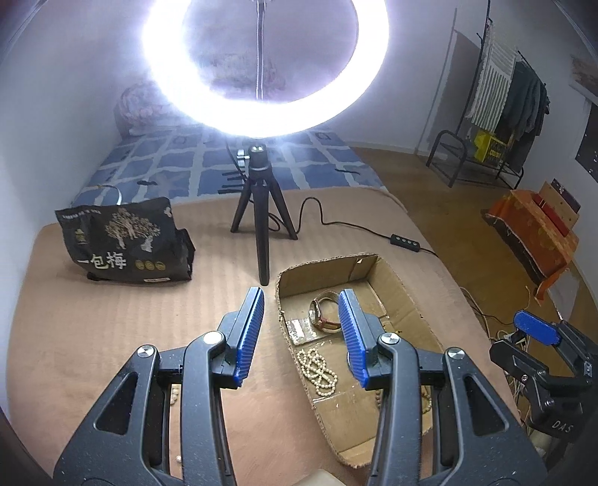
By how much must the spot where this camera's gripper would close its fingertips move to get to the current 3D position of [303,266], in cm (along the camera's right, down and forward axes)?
(0.6, 0.6, 17.2)

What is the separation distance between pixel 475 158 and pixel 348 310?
6.997 ft

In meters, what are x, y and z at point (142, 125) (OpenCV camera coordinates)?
(-0.686, -0.484, 0.743)

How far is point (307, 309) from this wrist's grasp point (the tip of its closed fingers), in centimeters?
19.9

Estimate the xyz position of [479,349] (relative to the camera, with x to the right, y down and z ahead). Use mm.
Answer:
(325, 205, 281)

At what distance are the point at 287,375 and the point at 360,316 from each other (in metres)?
0.216

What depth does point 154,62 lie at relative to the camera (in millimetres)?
156

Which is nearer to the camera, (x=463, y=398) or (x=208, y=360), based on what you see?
(x=463, y=398)

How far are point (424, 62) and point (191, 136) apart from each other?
68.49 inches

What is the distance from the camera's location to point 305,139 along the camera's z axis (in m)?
0.840

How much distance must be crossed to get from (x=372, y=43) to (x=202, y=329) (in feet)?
1.321

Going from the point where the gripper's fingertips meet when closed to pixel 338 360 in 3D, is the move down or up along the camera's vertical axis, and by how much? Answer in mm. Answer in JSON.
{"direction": "down", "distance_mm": 128}

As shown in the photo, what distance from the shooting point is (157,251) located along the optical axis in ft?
0.911

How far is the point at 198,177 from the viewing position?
562 millimetres

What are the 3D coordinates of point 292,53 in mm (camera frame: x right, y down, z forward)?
(-7, -190, 183)

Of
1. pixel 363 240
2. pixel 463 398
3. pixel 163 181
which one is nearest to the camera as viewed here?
pixel 463 398

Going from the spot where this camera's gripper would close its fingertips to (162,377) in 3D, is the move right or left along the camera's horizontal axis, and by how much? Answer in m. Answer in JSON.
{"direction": "left", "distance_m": 0.048}

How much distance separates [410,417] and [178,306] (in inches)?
13.16

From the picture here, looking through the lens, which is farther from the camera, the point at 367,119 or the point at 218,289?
the point at 367,119

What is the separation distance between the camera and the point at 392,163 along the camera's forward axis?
157.9 cm

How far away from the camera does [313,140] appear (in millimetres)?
844

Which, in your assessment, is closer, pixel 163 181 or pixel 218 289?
pixel 218 289

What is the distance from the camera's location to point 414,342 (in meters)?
0.267

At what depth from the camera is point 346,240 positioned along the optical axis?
0.440m

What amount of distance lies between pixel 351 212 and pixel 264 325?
31.9cm

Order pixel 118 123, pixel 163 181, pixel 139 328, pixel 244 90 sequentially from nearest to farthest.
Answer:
pixel 244 90, pixel 139 328, pixel 163 181, pixel 118 123

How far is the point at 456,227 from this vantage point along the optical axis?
1.110 metres
